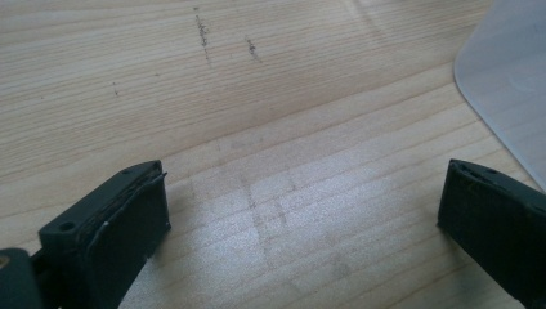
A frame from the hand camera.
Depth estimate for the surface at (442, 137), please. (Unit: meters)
0.111

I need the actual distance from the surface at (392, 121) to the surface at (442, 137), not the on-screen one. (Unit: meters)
0.020

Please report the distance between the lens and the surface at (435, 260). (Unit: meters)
0.091

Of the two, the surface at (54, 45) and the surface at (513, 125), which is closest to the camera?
surface at (513, 125)

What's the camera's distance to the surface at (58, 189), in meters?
0.102

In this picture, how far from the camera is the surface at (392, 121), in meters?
0.114

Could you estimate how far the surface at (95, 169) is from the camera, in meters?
0.105

